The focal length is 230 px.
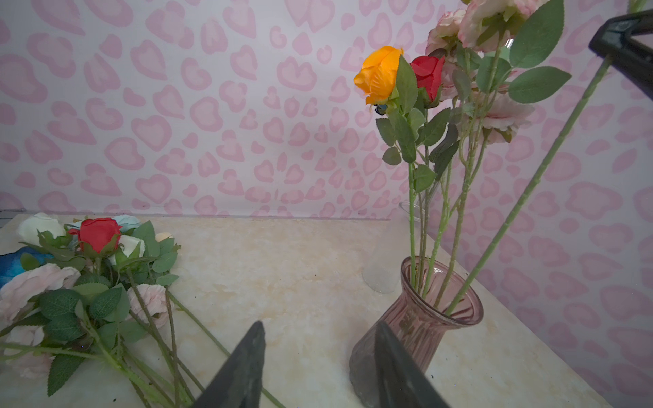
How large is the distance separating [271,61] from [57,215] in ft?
1.817

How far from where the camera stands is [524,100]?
22.4cm

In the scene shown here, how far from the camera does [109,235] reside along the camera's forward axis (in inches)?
13.74

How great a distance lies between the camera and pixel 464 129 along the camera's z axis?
26.5 centimetres

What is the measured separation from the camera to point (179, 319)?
1.235 feet

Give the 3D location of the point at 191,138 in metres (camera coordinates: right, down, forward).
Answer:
(-0.299, -0.145, 0.542)

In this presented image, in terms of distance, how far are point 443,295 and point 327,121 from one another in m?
0.492

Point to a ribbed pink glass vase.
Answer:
(416, 328)

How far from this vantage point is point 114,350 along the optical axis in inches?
11.16

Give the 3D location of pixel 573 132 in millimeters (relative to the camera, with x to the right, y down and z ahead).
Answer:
(633, -165, 565)

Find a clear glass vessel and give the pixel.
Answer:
(379, 279)

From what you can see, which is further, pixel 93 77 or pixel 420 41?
pixel 420 41

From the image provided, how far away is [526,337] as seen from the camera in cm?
54.9

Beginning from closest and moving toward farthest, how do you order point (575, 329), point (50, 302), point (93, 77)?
point (50, 302), point (93, 77), point (575, 329)

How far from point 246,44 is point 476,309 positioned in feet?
1.971

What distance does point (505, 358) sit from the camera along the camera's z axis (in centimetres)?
48.3

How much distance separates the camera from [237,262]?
1.665 feet

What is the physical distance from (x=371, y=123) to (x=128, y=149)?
62.3cm

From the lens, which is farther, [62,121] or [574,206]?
[574,206]
